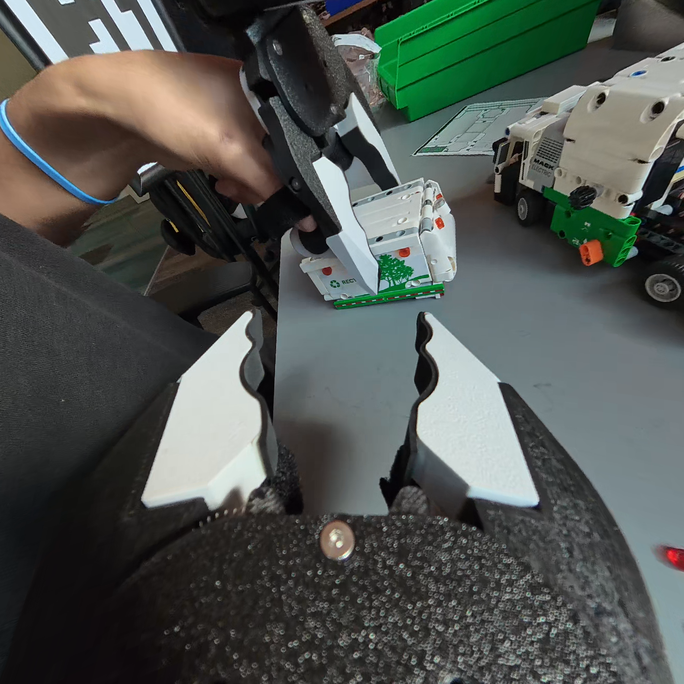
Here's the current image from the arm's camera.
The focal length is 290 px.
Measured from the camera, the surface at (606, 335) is 178 millimeters away.
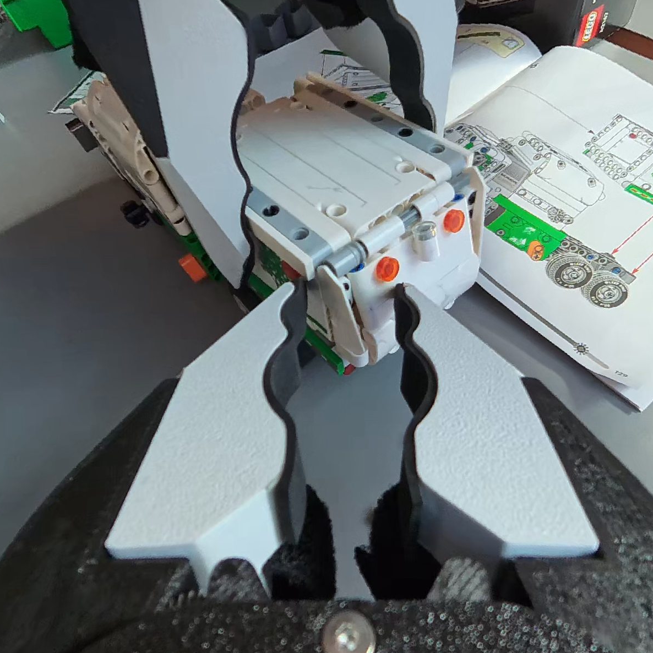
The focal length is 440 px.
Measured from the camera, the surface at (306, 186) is 159 millimeters away.
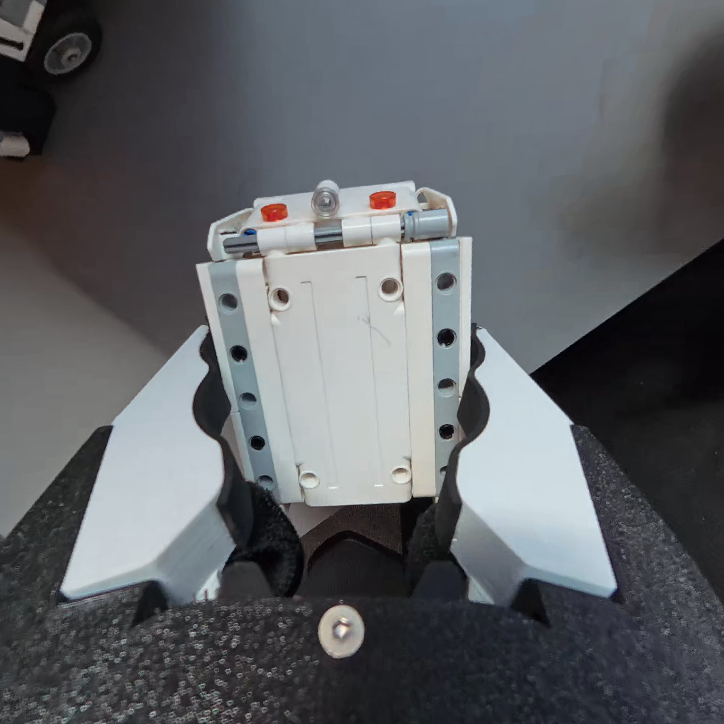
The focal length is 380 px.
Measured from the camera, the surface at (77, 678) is 45 millimeters away.
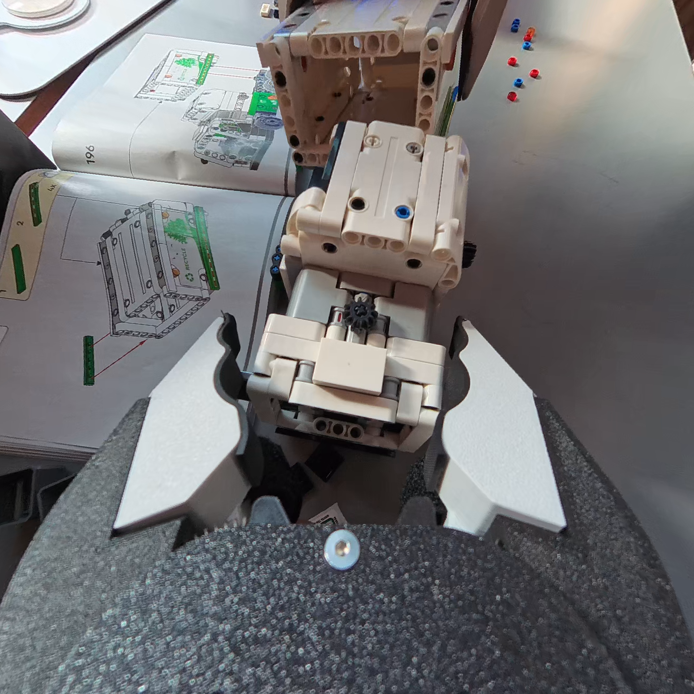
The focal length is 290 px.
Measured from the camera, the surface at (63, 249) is 190 millimeters away.
